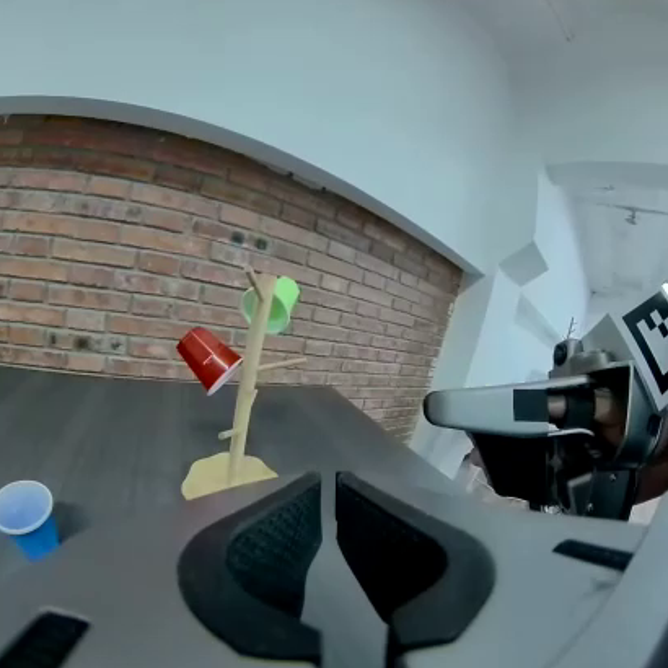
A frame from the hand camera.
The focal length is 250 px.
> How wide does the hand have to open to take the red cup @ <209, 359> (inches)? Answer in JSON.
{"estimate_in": 2.1}
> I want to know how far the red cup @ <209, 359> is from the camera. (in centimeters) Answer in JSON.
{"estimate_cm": 30.2}
